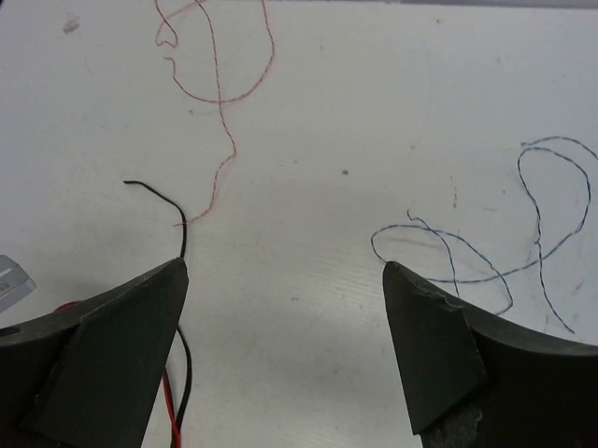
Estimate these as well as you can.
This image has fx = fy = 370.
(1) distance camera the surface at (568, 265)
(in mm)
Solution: 321 millimetres.
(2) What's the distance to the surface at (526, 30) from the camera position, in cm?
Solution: 38.4 centimetres.
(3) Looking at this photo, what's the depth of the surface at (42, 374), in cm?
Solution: 6.6 centimetres.
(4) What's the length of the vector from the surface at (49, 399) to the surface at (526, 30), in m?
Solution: 0.492 metres.
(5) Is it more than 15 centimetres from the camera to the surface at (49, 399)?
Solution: No.
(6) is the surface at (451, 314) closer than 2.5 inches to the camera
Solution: No.
